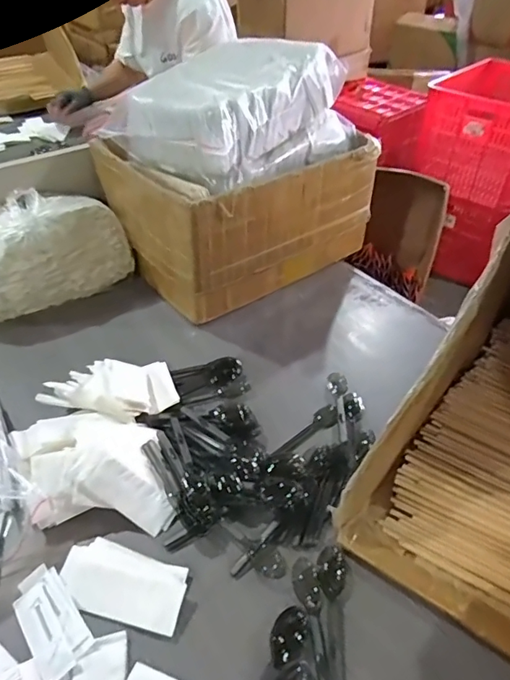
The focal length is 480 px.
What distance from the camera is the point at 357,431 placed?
0.607 m

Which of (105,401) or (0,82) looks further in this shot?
(0,82)

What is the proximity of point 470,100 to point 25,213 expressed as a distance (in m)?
1.529

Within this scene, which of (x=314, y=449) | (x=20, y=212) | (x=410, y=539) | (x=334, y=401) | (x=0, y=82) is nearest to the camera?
(x=410, y=539)

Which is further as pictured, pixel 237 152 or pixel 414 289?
pixel 414 289

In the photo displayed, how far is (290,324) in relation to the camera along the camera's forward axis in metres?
0.791

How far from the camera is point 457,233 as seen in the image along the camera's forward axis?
5.890 ft

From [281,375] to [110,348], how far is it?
0.273 metres

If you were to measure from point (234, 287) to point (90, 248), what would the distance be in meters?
0.248

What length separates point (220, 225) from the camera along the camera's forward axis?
68.6 centimetres

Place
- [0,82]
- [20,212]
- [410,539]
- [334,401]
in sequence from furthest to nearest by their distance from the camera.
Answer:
[0,82] → [20,212] → [334,401] → [410,539]

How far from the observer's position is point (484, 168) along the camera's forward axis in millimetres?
1679

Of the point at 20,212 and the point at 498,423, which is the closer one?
the point at 498,423

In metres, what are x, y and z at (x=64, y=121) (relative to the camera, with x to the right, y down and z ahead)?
(-0.543, -0.625, 1.375)

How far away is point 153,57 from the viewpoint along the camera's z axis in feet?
4.306

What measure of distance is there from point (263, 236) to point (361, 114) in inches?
50.42

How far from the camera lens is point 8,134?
1368mm

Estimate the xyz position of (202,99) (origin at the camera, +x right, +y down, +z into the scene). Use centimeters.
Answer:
(-7.4, -34.1, 68.4)

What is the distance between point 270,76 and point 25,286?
0.497 m

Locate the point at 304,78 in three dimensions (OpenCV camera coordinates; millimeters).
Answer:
(76, -405, 749)

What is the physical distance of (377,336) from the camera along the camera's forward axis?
2.658ft

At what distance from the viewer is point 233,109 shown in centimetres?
67.3

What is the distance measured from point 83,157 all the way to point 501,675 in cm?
88.1
